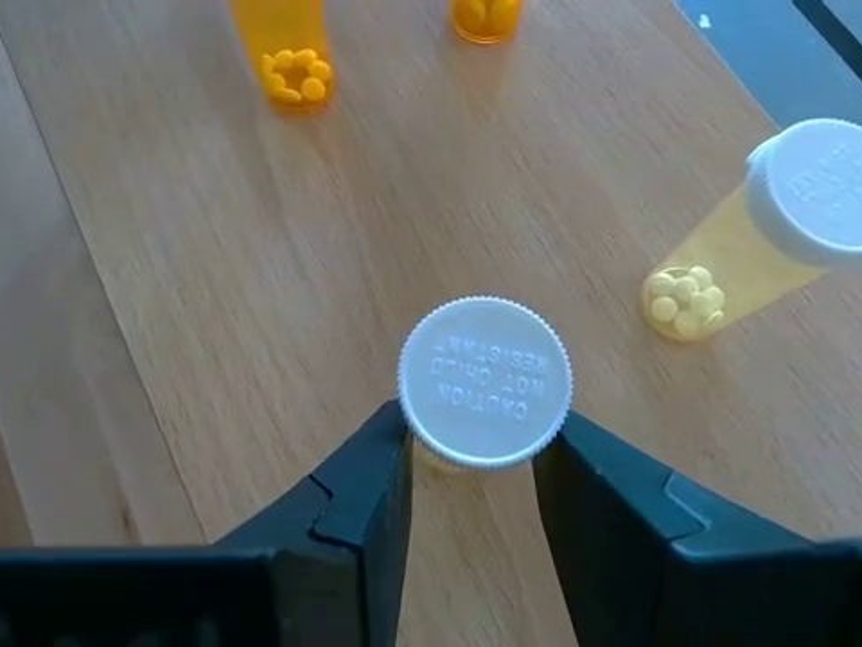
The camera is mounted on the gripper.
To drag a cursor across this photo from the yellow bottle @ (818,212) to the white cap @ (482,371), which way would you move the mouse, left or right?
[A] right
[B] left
[B]

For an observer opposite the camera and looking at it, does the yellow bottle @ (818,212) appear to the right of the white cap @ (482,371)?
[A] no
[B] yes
[A]

